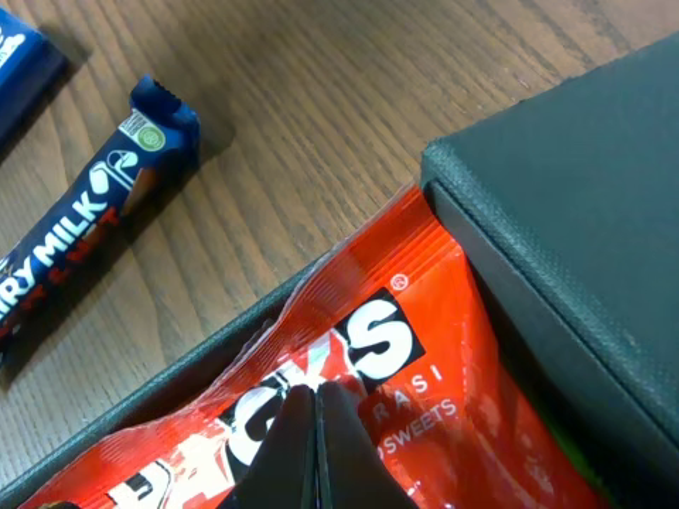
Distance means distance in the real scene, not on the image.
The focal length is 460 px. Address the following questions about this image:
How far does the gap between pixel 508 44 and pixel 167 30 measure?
0.507 ft

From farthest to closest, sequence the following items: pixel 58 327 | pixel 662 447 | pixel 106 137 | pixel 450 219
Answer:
pixel 106 137 → pixel 58 327 → pixel 450 219 → pixel 662 447

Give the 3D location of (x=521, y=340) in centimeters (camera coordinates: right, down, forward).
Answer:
(3.7, 1.7, 9.6)

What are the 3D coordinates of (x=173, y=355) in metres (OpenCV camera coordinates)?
(-0.064, 0.039, 0.172)

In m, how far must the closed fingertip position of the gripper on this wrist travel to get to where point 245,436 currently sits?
0.017

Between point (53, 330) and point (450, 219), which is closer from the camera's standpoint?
point (450, 219)

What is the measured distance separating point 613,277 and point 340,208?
107 mm

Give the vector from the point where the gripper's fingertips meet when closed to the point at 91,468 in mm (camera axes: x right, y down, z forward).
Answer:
(-56, 19, 16)

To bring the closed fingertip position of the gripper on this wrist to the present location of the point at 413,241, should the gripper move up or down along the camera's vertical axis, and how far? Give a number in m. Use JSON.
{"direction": "up", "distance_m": 0.037}

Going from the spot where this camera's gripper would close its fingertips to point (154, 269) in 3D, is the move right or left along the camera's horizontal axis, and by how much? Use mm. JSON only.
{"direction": "left", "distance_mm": 69}

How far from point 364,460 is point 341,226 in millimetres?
119

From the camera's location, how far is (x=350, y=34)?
0.198 metres

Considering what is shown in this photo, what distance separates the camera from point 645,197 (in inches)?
3.75

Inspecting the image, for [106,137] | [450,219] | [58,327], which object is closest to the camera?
[450,219]

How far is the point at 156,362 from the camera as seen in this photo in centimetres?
17.3

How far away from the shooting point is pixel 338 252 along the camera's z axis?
9.6 cm

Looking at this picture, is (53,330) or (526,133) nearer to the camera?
(526,133)

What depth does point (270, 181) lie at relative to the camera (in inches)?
7.29

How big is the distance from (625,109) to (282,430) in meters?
0.103

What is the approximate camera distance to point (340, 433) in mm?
71

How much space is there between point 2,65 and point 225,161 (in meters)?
0.114

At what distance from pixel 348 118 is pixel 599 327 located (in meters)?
0.134

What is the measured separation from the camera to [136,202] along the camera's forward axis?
0.176 meters

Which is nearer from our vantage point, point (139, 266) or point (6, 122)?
point (139, 266)

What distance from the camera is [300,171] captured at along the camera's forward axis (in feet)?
0.605

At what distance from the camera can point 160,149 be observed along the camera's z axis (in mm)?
173

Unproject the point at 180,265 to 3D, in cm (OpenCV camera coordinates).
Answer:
(-6.4, 0.4, 18.2)
